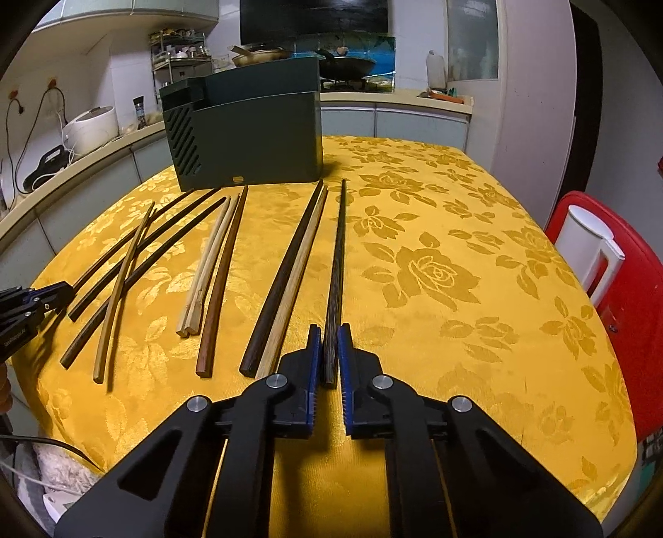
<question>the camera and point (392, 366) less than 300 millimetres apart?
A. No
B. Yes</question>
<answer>B. Yes</answer>
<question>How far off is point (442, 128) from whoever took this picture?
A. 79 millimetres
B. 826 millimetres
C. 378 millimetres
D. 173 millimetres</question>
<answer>B. 826 millimetres</answer>
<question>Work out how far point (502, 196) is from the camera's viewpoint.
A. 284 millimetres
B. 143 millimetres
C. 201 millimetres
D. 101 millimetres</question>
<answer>A. 284 millimetres</answer>
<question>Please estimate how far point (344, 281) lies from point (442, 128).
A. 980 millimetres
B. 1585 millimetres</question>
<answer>A. 980 millimetres</answer>
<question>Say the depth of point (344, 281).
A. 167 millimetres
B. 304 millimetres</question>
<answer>A. 167 millimetres</answer>
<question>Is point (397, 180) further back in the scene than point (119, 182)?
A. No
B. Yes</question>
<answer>A. No</answer>
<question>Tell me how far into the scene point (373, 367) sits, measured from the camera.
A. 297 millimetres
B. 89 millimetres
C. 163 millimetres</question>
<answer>B. 89 millimetres</answer>
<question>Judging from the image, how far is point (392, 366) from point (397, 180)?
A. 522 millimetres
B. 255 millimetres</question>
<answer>B. 255 millimetres</answer>
